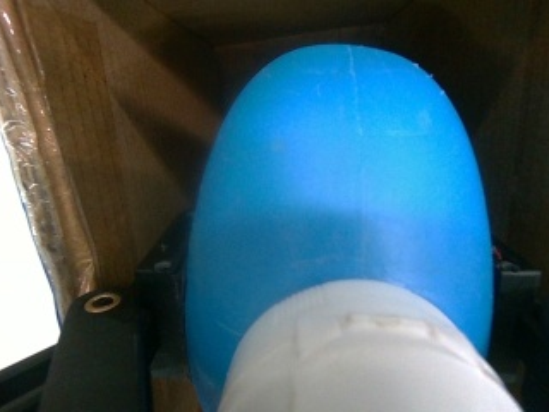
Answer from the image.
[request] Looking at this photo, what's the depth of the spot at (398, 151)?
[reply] Approx. 0.069 m
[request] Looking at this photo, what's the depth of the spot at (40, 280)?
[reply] Approx. 0.271 m
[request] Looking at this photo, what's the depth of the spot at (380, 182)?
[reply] Approx. 0.067 m
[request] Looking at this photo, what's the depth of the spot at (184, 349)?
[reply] Approx. 0.079 m
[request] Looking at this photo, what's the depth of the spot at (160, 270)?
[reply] Approx. 0.076 m
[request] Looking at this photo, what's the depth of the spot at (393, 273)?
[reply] Approx. 0.066 m
